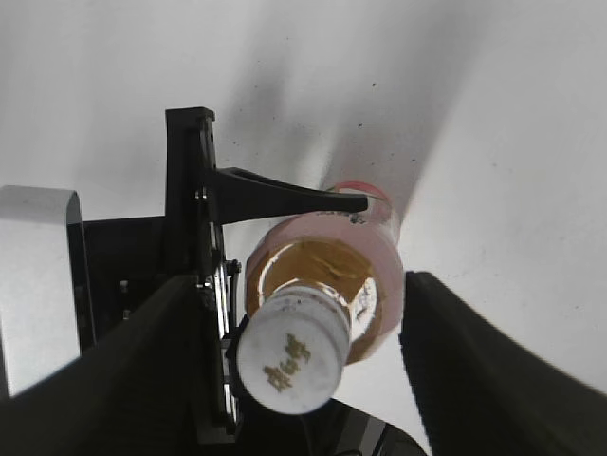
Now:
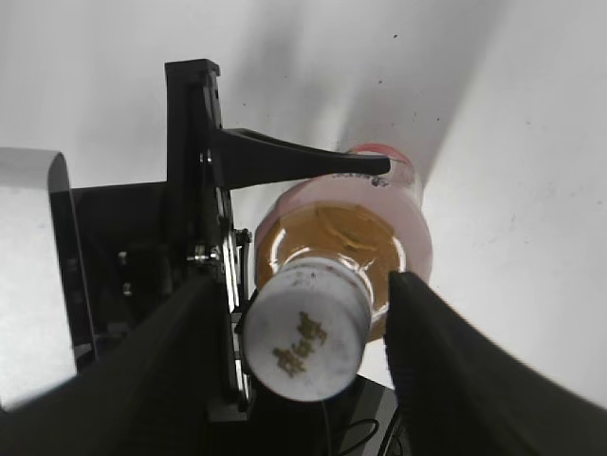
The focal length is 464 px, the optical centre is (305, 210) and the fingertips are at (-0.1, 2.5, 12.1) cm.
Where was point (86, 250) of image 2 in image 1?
[91, 278]
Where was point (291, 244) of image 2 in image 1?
[279, 274]
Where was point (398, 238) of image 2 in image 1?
[374, 270]
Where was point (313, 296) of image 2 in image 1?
[298, 320]
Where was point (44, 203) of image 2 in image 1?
[62, 237]
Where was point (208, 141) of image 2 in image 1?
[203, 180]
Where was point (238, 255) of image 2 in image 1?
[228, 284]
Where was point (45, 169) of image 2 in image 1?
[63, 206]
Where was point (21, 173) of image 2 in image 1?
[42, 210]
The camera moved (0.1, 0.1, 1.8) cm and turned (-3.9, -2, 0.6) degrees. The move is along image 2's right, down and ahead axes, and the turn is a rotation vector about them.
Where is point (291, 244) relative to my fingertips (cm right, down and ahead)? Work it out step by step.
Match in image 1: (279, 274)
Lens distortion: small
Corrected for the turn = (279, 274) rotated by (3.9, 2, -0.6) degrees = (296, 242)
Parallax in x = 296 - 291 = 5 px, too small to triangulate
Depth by eye: about 13.5 cm
Right of the camera = (x - centre x) * depth / focal length = (291 - 305) * 13.5 / 464 = -0.4 cm
Down from the camera = (y - centre y) * depth / focal length = (244 - 210) * 13.5 / 464 = 1.0 cm
From the fingertips = (right, down, depth) - fingertips = (-0.4, 1.0, 13.5) - (-0.1, 2.5, 12.1) = (-0.3, -1.5, 1.4) cm
Between the fingers? no
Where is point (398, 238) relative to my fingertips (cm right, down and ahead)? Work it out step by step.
Match in image 1: (374, 270)
Lens distortion: small
Corrected for the turn = (374, 270) rotated by (3.9, 2, -0.6) degrees = (391, 238)
Parallax in x = 391 - 398 = -7 px, too small to triangulate
Depth by eye: about 12.9 cm
Right of the camera = (x - centre x) * depth / focal length = (398 - 305) * 12.9 / 464 = 2.6 cm
Down from the camera = (y - centre y) * depth / focal length = (238 - 210) * 12.9 / 464 = 0.8 cm
From the fingertips = (right, down, depth) - fingertips = (2.6, 0.8, 12.9) - (-0.1, 2.5, 12.1) = (2.7, -1.7, 0.8) cm
Between the fingers? maybe
